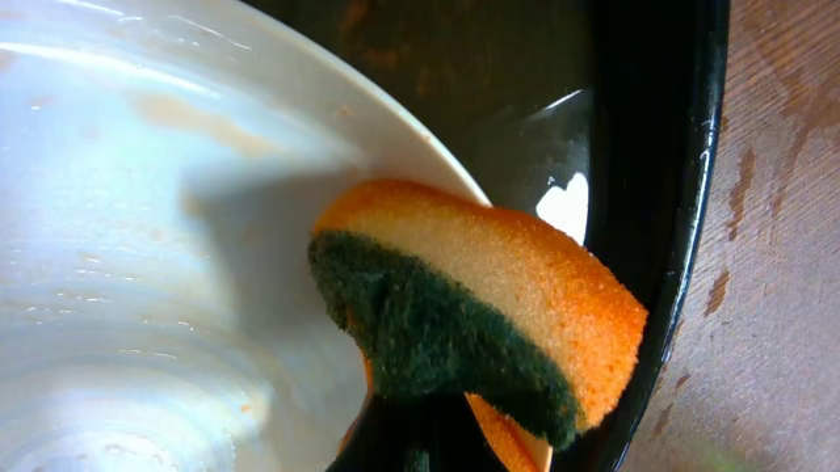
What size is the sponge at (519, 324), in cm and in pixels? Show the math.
Actual span ≈ 5.3 cm
Opposite edges: (310, 263), (635, 358)
Span in the image = √((635 − 310)² + (358 − 263)²) = 339 px
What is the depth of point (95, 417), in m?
0.08
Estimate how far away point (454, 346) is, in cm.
6.1
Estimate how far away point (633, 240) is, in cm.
10.5
